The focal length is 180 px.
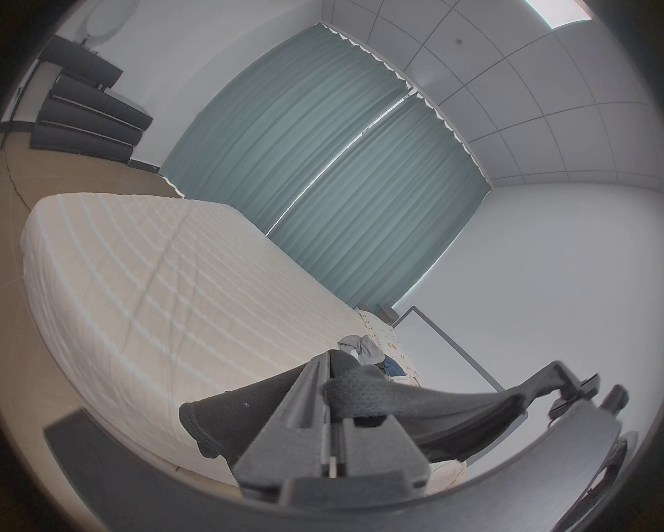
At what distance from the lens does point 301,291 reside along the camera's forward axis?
1123 millimetres

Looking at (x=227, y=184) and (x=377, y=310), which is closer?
(x=227, y=184)

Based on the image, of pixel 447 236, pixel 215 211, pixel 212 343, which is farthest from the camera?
pixel 447 236

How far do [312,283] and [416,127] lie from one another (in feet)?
6.975

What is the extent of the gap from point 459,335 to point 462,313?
207 mm

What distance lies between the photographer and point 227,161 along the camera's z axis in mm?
1585

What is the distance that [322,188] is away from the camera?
1.758 m

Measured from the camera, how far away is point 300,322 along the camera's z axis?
2.568 feet

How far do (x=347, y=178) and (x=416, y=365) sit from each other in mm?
1880

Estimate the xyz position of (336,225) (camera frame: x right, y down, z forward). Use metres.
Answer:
(0.060, -0.421, 1.867)

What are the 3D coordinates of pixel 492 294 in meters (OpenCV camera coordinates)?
(1.327, 0.239, 1.149)

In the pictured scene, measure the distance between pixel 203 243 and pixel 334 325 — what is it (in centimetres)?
83.5

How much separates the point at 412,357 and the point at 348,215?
149.8cm

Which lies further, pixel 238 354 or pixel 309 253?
pixel 309 253

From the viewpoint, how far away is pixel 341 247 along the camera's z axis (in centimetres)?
193.1

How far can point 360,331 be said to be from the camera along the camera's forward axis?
1321mm

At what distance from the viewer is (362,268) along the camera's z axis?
2.013 m

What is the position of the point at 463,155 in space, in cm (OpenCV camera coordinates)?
(173.1, -143.4, 176.9)

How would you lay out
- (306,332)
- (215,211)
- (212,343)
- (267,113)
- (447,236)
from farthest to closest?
(447,236) → (267,113) → (215,211) → (306,332) → (212,343)

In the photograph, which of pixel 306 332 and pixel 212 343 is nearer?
pixel 212 343

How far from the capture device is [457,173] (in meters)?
1.824

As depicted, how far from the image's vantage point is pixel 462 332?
117.6 centimetres

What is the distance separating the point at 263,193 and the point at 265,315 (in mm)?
1494
